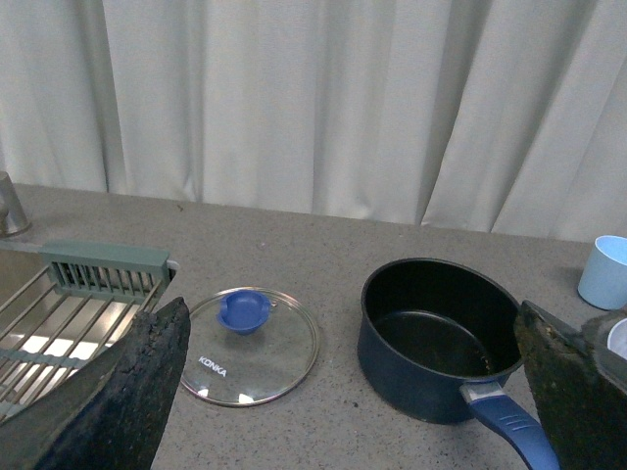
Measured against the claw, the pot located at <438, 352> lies right.
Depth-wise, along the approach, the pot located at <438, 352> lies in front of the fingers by 24.9 centimeters.
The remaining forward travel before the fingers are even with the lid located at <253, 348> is 25.1 centimeters.
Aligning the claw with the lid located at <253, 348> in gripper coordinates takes 7.9 centimeters left and 26.6 centimeters down.
